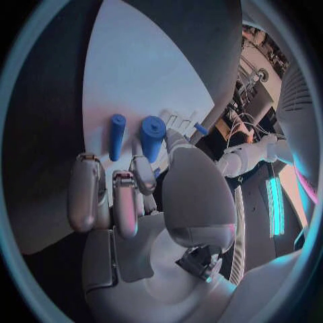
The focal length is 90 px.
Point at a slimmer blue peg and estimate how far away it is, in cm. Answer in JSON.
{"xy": [116, 136], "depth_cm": 8.2}
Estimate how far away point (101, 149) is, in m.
0.10
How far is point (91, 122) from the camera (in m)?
0.07
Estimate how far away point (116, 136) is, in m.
0.08
